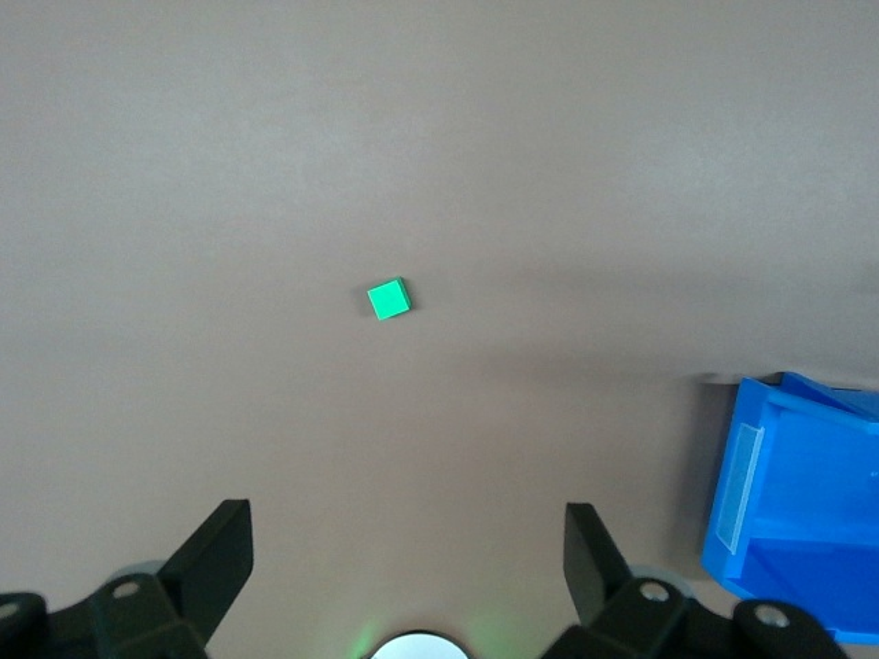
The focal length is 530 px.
Estimate the distance from the camera to the green cube at (389,298). Report lengths in inches. No need to be exact. Number only.
23

What left-right shift would put the TCP in line with the green cube at (389,298) (inches)? No need to be exact. Number only. Positive means right.
-2

